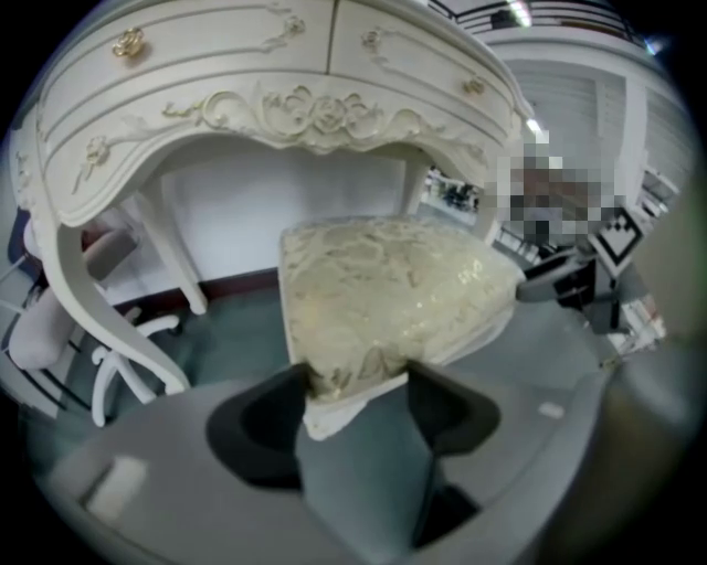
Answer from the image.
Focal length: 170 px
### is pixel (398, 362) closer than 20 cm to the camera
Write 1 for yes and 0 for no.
1

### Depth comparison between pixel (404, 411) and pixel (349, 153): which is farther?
Pixel (349, 153).

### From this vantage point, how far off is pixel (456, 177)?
24.6 cm.

